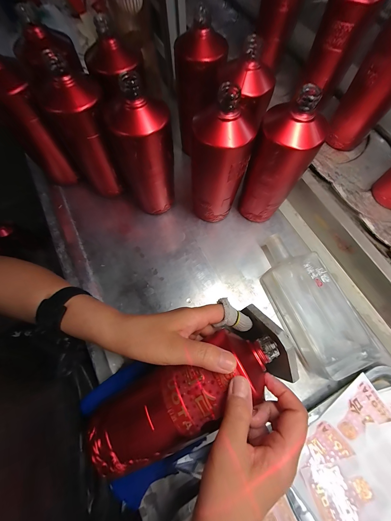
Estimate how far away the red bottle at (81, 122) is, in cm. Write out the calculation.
Opposite edges: (44, 49), (122, 192)
Physical size ≈ 26.2 cm
Size in the image = √((122 - 44)² + (192 - 49)²) = 163 px
Focal length ≈ 210 px
Depth = focal length · physical size / size in the image = 210 · 26.2 / 163 = 33.8 cm
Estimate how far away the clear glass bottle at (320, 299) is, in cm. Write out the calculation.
Opposite edges: (272, 235), (354, 374)
Physical size ≈ 25.6 cm
Size in the image = √((354 - 272)² + (374 - 235)²) = 161 px
Depth = focal length · physical size / size in the image = 210 · 25.6 / 161 = 33.4 cm
